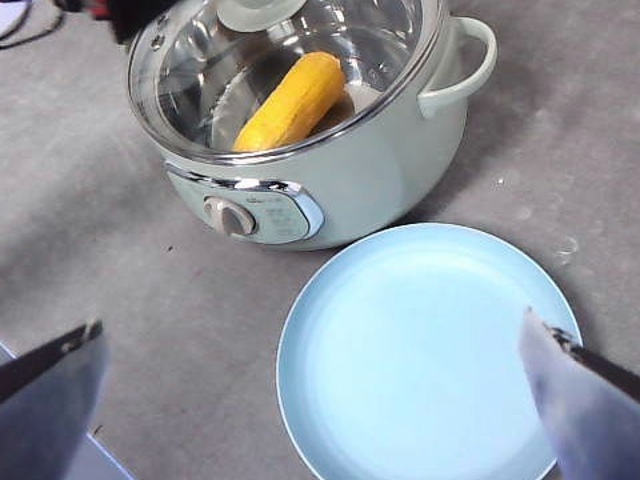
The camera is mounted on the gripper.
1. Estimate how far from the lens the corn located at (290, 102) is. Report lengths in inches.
~18.1 inches
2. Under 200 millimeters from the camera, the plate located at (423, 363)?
No
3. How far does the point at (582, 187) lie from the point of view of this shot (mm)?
~452 millimeters
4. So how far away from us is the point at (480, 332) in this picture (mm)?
~413 millimeters
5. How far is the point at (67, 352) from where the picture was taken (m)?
~0.110 meters
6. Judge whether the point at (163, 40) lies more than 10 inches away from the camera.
Yes
